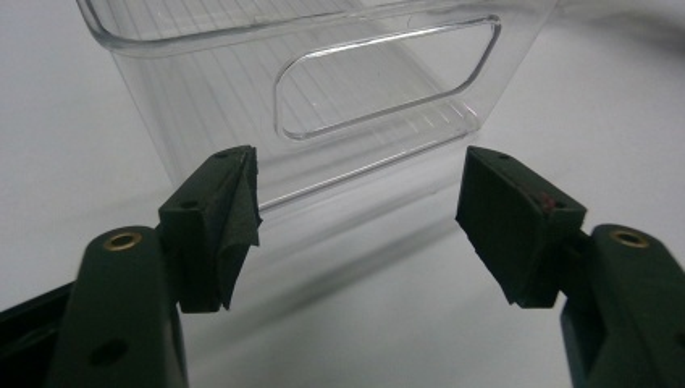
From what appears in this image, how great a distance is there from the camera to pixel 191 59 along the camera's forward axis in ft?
0.248

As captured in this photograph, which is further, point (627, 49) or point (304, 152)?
point (627, 49)

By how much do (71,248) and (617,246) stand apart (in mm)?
160

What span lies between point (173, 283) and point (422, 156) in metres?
0.131

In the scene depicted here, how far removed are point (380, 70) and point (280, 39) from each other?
13.1 cm

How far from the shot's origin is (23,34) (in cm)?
18.5

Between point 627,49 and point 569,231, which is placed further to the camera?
point 627,49

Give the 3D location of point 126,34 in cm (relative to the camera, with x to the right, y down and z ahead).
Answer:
(-11.9, -8.8, 19.3)

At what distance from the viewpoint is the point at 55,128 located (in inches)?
6.00

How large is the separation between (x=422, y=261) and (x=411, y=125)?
76mm

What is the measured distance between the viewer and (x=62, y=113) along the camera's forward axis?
0.158 meters

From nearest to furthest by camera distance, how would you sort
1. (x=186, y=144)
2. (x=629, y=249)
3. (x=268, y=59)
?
(x=629, y=249), (x=268, y=59), (x=186, y=144)

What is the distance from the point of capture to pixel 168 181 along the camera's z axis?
0.144m

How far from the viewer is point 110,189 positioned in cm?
13.8

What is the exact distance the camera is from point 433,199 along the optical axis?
0.158m

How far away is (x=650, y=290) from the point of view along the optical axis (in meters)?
0.058

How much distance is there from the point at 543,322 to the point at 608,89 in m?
0.182

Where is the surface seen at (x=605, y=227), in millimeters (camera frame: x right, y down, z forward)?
(55, 7, 72)

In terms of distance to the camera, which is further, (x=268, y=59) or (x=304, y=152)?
(x=304, y=152)

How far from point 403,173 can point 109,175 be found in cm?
12.6

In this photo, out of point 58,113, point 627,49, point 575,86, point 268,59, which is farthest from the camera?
point 627,49

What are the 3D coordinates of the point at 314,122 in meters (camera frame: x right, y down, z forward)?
(-0.013, -0.035, 0.173)

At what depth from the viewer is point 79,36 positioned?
19.0 cm
